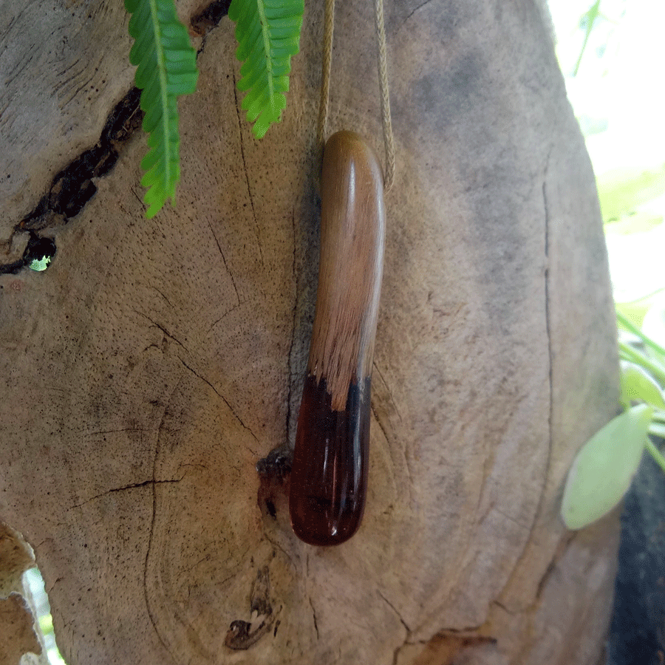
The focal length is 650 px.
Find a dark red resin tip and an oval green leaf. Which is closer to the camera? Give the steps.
Dark red resin tip: pixel (330, 465), depth ≈ 9.5 cm
Oval green leaf: pixel (605, 468), depth ≈ 11.8 cm
Depths: 9.5 < 11.8
Closer: dark red resin tip
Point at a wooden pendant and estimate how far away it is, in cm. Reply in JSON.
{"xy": [339, 347], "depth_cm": 9.7}
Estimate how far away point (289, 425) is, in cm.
10.8
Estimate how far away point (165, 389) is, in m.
0.098
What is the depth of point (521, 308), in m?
0.117
